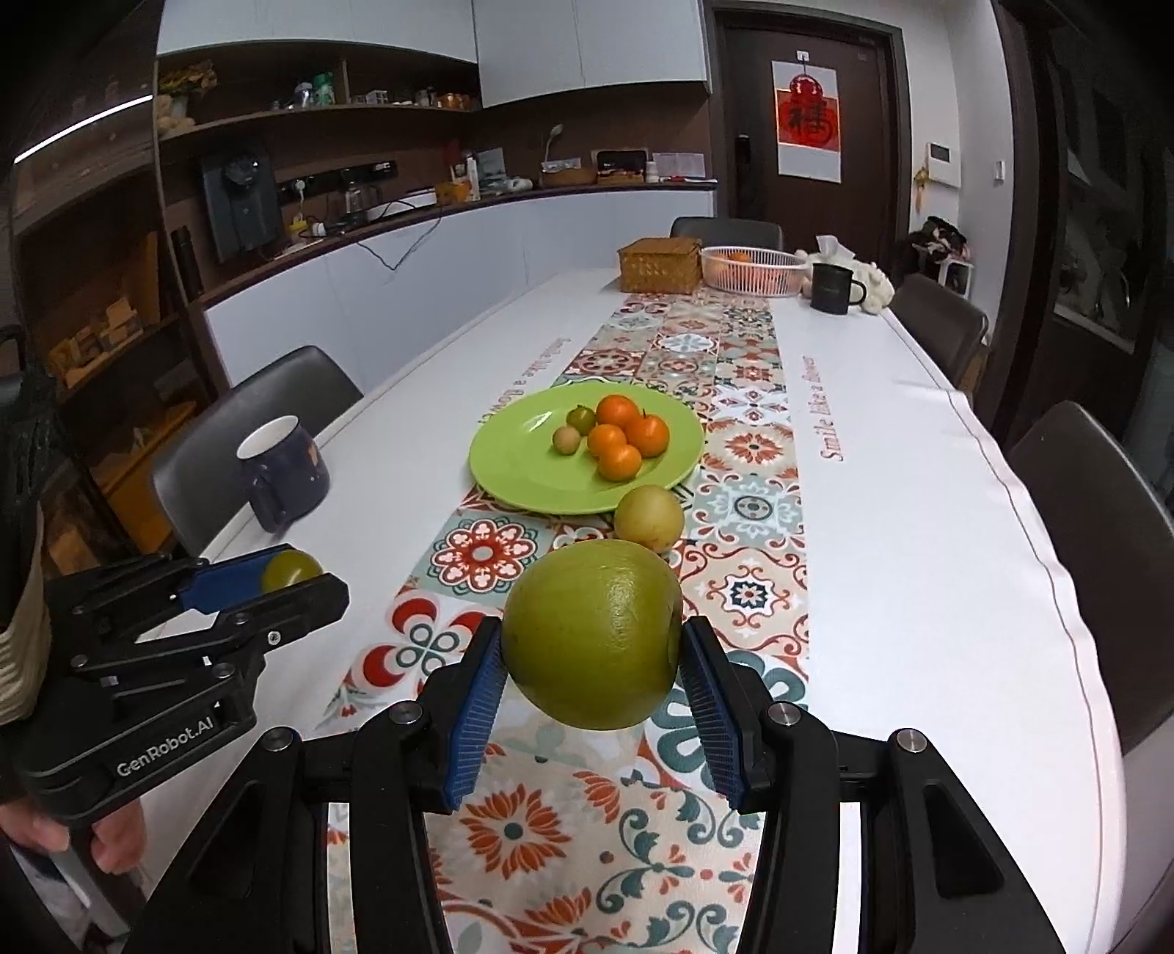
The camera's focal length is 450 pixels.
Q: Planning a pinch grasp: is the larger green fruit near (593, 617) narrower than the 0.08 m finger gap?
A: Yes
Q: Which is nearer to the camera, would you say: the pink basket or the larger green fruit near (593, 617)?
A: The larger green fruit
